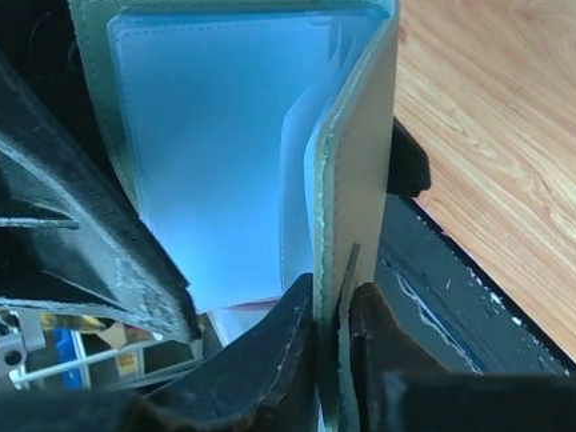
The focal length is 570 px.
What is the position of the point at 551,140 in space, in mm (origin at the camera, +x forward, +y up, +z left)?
(326, 45, -158)

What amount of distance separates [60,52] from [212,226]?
2.78 inches

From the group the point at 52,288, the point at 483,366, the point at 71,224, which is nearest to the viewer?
the point at 71,224

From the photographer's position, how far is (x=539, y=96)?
0.33 m

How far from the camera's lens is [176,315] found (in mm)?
123

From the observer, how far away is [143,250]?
12.3 centimetres

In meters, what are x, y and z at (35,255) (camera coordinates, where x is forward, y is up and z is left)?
(0.159, -0.010, 0.065)

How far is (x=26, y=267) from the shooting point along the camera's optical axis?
0.533 feet

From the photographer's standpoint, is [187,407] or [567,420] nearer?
[567,420]

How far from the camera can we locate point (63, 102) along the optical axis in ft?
0.56

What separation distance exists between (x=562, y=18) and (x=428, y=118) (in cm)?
13.7

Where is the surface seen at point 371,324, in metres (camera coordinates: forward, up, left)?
(0.108, -0.021, -0.016)

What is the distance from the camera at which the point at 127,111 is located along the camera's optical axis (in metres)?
0.15

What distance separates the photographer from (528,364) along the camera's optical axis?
1.236 feet

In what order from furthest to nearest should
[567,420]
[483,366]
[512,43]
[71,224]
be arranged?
[483,366], [512,43], [71,224], [567,420]

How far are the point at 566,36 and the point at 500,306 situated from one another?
0.19 metres

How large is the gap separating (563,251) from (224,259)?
24.3cm

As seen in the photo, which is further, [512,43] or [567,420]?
[512,43]

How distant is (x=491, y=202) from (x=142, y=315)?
305 mm

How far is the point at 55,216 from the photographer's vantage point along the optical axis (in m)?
0.14

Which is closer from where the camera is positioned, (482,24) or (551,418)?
(551,418)

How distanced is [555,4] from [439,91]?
0.12m

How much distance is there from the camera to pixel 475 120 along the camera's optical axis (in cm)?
38.3
